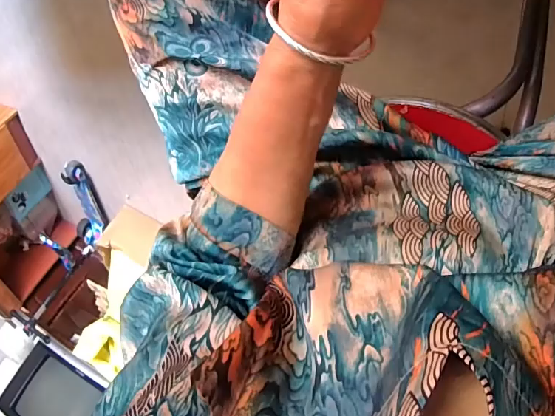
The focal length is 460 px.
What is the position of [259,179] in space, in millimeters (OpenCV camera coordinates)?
(-11, -18, 283)

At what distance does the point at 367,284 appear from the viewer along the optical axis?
0.24 m

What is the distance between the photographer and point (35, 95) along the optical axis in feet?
5.86

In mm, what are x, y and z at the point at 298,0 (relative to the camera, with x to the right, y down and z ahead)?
(9, -105, 215)

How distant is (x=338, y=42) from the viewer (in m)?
0.23

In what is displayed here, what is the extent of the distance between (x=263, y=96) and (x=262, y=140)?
0.03m

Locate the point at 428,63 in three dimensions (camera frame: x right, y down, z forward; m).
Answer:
(0.289, -0.277, 0.809)

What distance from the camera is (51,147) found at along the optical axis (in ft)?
6.79

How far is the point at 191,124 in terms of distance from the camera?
0.42 meters

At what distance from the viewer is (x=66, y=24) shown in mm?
1275

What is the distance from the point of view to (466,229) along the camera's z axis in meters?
0.29

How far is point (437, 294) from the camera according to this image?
8.17 inches

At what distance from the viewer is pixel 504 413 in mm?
146
